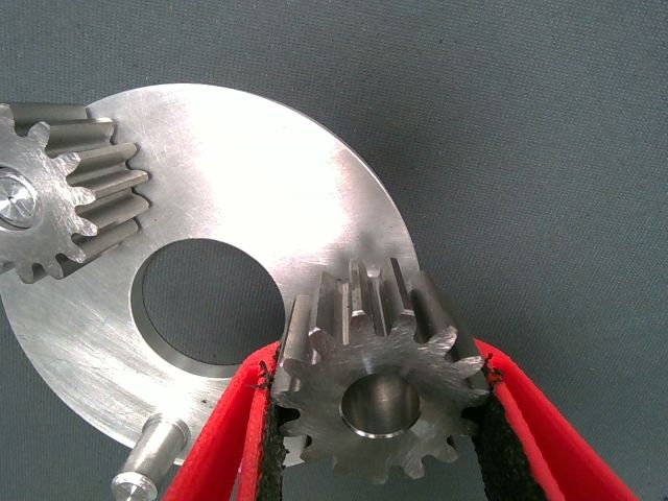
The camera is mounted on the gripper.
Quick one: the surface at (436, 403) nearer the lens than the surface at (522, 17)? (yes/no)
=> yes
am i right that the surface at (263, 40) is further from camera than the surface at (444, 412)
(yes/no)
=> yes
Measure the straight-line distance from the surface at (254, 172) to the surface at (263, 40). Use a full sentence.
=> The segment joining the surface at (254, 172) and the surface at (263, 40) has a length of 1.4 inches.
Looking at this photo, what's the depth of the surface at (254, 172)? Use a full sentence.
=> Relative to the camera, the surface at (254, 172) sits at a depth of 4.4 inches.
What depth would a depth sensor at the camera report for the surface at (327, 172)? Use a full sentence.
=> From where the picture was taken, the surface at (327, 172) is about 4.4 inches away.
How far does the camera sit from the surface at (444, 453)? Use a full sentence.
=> From the lens, the surface at (444, 453) is about 3.2 inches away.
